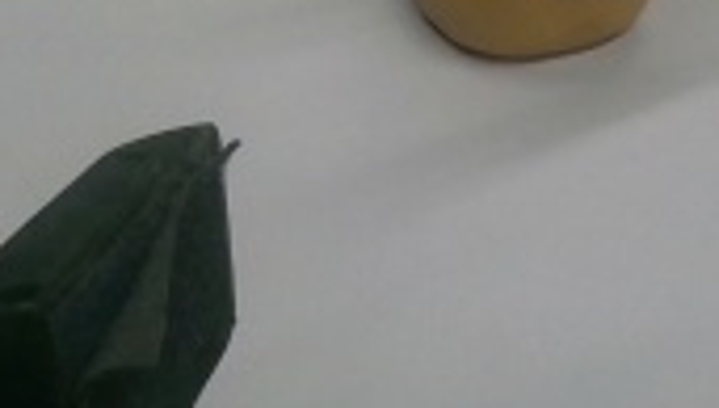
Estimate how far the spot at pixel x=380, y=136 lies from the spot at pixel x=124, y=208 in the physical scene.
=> The direct distance between the spot at pixel x=124, y=208 and the spot at pixel x=380, y=136 works out to 7.2 inches.
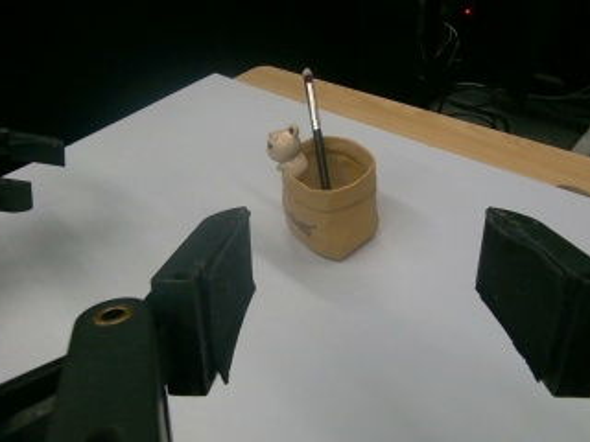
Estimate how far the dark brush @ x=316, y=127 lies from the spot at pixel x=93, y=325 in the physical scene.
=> The direct distance between the spot at pixel x=93, y=325 and the dark brush @ x=316, y=127 works out to 11.1 inches.
